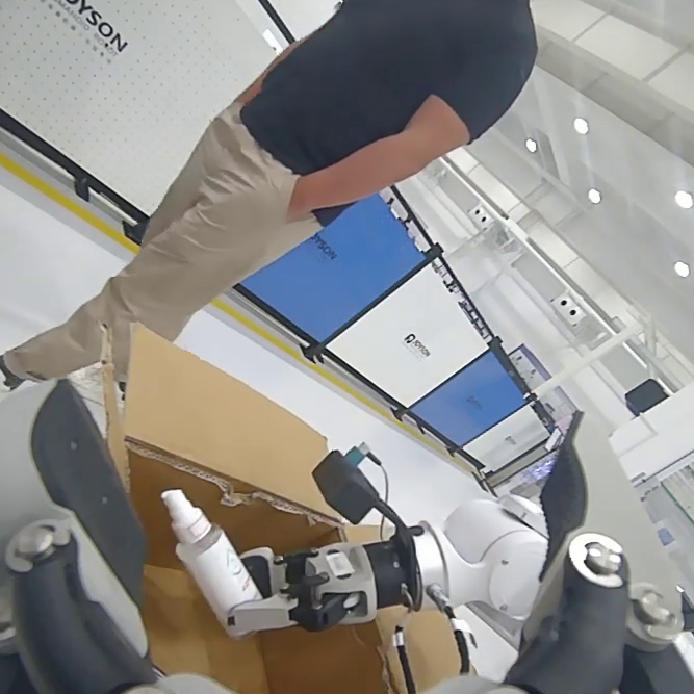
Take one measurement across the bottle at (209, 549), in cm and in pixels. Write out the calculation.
Physical size ≈ 3.9 cm
Endpoints: (184, 565), (227, 538)
Size in pixels = sqrt((227 - 184)^2 + (565 - 538)^2) = 51 px
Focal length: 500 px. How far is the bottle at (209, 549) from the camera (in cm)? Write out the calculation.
Distance from the camera = focal length * physical size / size in pixels = 500 * 3.9 / 51 = 38.2 cm
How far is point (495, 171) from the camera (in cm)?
667.4
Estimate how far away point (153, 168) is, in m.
2.229
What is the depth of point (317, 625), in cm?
39.6
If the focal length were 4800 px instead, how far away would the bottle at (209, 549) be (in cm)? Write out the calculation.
Distance from the camera = focal length * physical size / size in pixels = 4800 * 3.9 / 51 = 367.1 cm
